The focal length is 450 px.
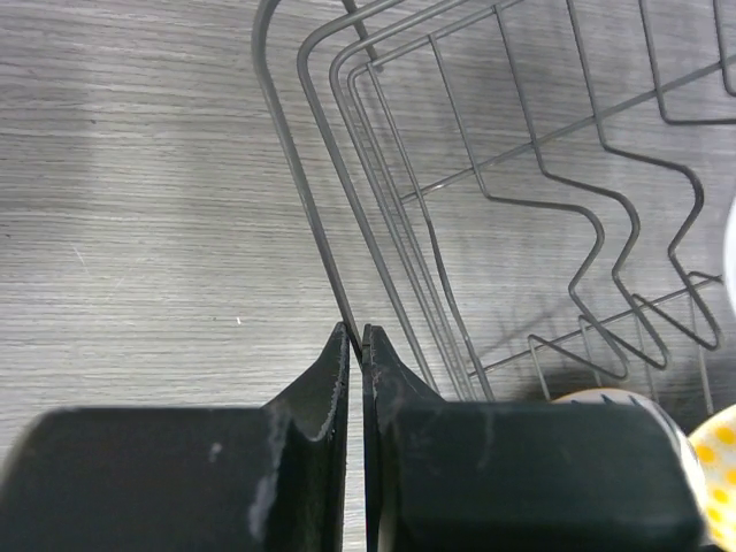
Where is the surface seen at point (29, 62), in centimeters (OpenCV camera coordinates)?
(-14.5, -9.2, 19.1)

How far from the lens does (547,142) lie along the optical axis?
245 mm

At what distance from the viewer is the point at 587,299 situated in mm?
272

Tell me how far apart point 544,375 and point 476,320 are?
61 mm

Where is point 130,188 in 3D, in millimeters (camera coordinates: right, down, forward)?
(-112, -42, 210)

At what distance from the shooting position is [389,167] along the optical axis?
0.755 ft

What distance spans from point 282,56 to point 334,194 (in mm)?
68

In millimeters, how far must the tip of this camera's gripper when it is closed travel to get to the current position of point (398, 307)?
101

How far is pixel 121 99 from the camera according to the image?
0.201 meters

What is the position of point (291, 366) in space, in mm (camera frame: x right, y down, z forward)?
(-42, 48, 245)

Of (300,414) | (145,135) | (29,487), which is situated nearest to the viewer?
(29,487)

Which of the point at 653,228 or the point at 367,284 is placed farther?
the point at 653,228

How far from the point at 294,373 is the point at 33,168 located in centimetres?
15.7

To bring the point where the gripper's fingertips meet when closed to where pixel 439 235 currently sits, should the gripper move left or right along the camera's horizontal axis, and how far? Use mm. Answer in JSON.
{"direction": "right", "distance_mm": 42}

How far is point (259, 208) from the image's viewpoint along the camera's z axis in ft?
0.734

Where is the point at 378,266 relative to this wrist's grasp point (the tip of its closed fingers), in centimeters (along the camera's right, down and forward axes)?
(0.9, -2.5, 9.2)

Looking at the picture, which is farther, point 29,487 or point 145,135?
point 145,135

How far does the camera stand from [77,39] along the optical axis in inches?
7.59

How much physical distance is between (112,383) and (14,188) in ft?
0.336

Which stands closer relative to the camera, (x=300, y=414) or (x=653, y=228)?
(x=300, y=414)

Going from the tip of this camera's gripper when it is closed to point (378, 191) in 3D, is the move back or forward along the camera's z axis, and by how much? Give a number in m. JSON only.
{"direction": "forward", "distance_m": 0.082}

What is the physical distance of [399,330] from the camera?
25.3 centimetres

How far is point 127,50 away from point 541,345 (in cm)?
26.5

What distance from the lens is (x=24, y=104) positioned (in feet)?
0.637

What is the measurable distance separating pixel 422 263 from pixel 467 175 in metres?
0.053

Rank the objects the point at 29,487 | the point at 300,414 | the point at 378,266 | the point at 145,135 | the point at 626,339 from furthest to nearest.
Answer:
the point at 626,339
the point at 378,266
the point at 145,135
the point at 300,414
the point at 29,487

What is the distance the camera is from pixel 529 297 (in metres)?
0.264
